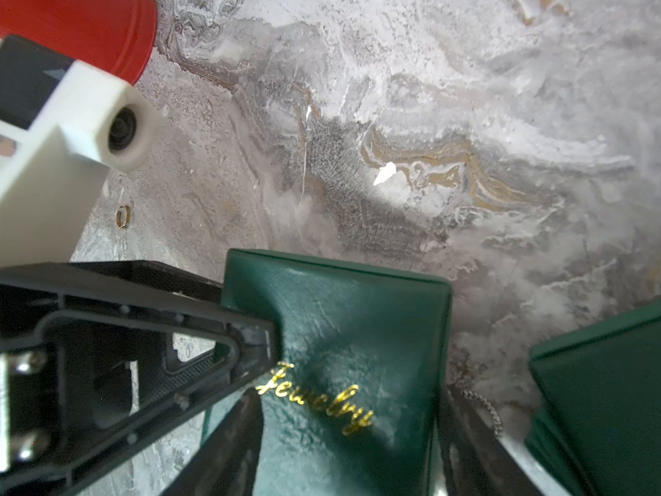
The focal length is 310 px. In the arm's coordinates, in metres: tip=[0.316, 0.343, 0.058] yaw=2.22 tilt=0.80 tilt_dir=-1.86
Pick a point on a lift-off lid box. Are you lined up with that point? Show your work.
Lift-off lid box: pixel (349, 334)
Spot straight below the gripper: (355, 405)
Gap right in the image ≈ -0.001 m
Gap up in the image ≈ 0.020 m
Image right, in the arm's axes = (cos(yaw), sin(yaw)) = (cos(2.22), sin(2.22)) = (-0.605, 0.797)
Image up, in the arm's axes = (-sin(yaw), cos(yaw)) = (-0.797, -0.605)
Move = gap right · image right + gap up · image up = -0.001 · (-0.605, 0.797) + 0.020 · (-0.797, -0.605) = (-0.015, -0.013) m
New position = tip + move = (0.316, 0.343) + (-0.015, -0.013) = (0.301, 0.330) m
Length of the move = √((-0.015)² + (-0.013)²) = 0.01985 m
Lined up (within 0.02 m)? 0.01985 < 0.02, so yes
